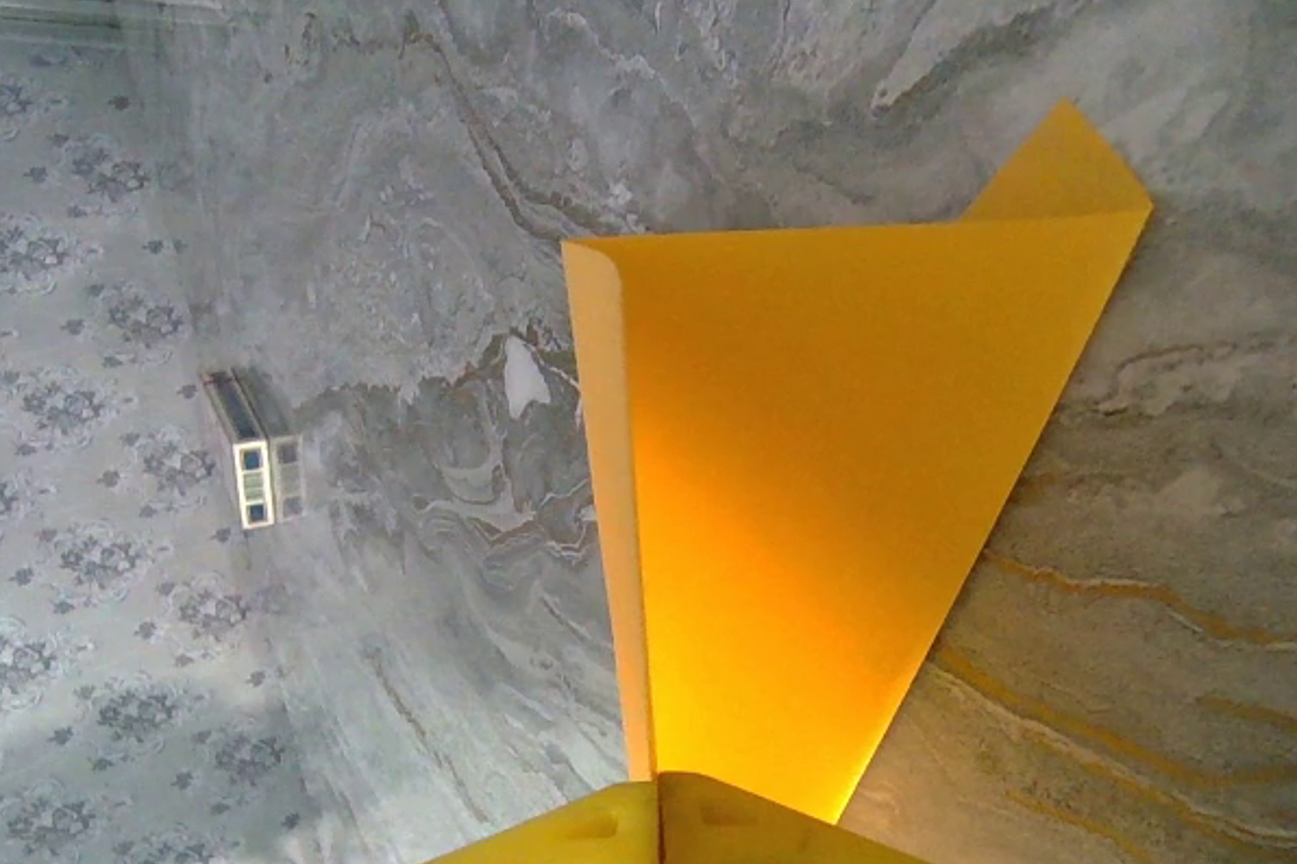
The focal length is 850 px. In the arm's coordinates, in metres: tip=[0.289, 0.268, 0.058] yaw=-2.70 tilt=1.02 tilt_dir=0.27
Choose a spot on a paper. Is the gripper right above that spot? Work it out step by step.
Paper: at (823, 519)
Spot straight below the gripper: (886, 721)
Gap right in the image ≈ 0.000 m
Gap up in the image ≈ 0.031 m
Image right, in the arm's axes = (cos(yaw), sin(yaw)) = (cos(-2.70), sin(-2.70)) = (-0.904, -0.427)
Image up, in the arm's axes = (-sin(yaw), cos(yaw)) = (0.427, -0.904)
Move = gap right * image right + gap up * image up = 0.000 * (-0.904, -0.427) + 0.031 * (0.427, -0.904) = (0.013, -0.028) m
New position = tip + move = (0.289, 0.268) + (0.013, -0.028) = (0.302, 0.240) m
Distance to move = sqrt(0.013^2 + (-0.028)^2) = 0.031 m
Lined up (within 0.02 m)? 0.031 >= 0.02, so no
